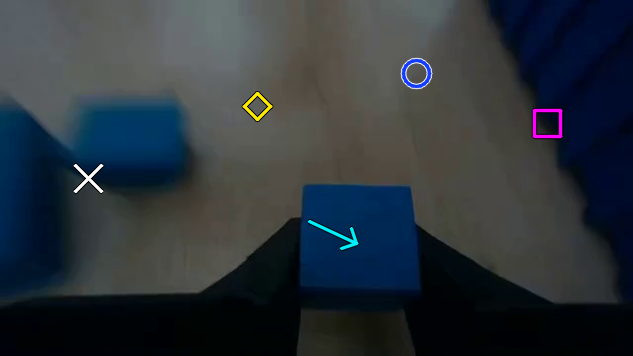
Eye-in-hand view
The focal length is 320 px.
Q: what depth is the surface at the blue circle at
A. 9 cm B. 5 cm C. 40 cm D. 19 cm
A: D
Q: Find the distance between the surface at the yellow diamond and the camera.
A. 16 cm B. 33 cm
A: A
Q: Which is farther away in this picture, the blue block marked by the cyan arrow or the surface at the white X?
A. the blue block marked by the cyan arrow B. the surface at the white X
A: B
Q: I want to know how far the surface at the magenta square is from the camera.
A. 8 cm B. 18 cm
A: B
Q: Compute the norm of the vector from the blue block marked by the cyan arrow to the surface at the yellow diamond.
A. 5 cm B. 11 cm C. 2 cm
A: B
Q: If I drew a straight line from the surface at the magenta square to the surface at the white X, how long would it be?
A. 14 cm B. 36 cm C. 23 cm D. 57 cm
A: C
